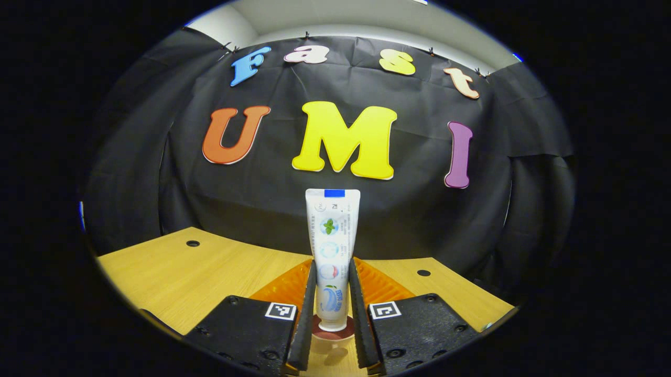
What's the range from the camera to pixel x=381, y=232 (cm)? -> 56.5 cm
What's the distance from my viewpoint to pixel x=379, y=298 (cm)? -> 8.1 cm
Find the distance between pixel x=389, y=174 and the camera. Use cm. -> 53.9 cm
Answer this for the image: pixel x=348, y=125 closer to the camera than pixel x=340, y=315? Write 1 for yes and 0 for no. -> 0
From the camera, how far is pixel x=320, y=164 (cm)? -> 54.7 cm
How far off is pixel x=214, y=288 from whoever took this picture (cm)? -> 23.8 cm
